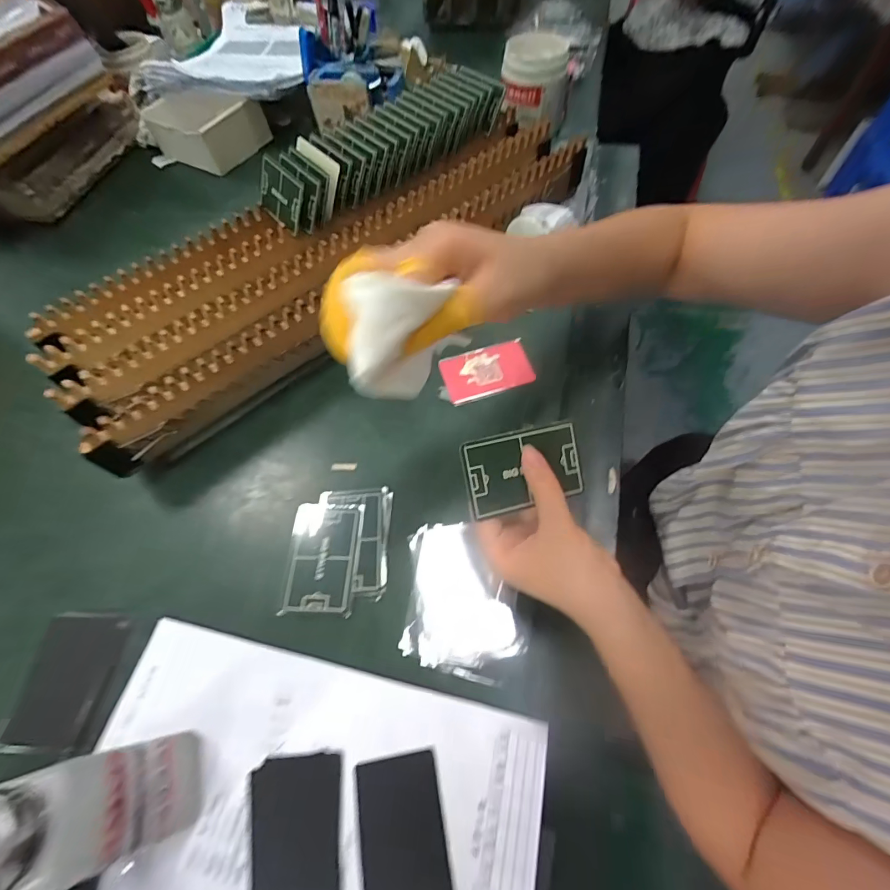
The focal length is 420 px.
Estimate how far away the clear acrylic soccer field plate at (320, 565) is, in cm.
33.9
